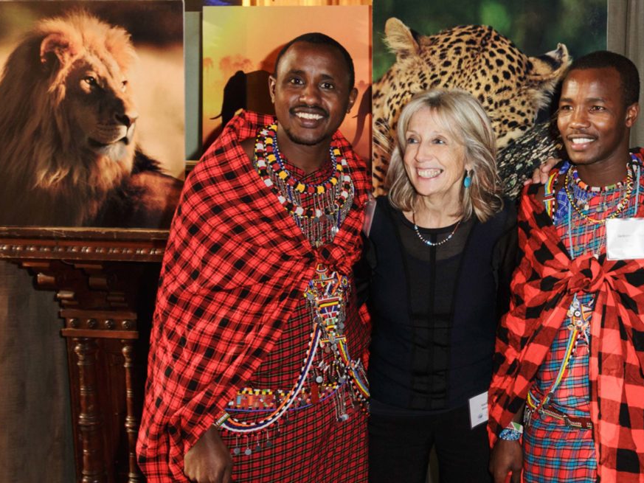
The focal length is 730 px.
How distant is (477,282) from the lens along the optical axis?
1896mm

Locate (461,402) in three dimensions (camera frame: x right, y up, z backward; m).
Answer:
(0.36, -0.42, -1.87)

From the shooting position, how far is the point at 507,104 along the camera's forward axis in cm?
258

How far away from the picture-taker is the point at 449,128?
1.88 metres

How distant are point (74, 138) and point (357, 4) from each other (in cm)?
118

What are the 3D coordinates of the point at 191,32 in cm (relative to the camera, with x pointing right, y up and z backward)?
(-52, 83, -290)

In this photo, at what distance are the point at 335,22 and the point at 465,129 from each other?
3.13ft

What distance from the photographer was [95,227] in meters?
2.54

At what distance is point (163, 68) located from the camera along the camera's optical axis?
2.55 m

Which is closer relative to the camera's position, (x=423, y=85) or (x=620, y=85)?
(x=620, y=85)

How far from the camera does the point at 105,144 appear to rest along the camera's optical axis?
8.45ft

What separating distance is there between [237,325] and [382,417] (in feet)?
1.53

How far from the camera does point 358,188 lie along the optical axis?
6.60 ft

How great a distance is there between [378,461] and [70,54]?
5.71ft

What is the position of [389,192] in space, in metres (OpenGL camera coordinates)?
(0.19, 0.14, -2.04)

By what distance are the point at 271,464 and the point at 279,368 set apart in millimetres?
244

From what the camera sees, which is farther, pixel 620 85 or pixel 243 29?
pixel 243 29

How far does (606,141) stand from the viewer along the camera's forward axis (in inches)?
66.5

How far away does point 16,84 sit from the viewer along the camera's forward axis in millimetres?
2580

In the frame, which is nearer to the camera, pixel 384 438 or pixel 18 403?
pixel 384 438

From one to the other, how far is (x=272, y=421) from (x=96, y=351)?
119 cm
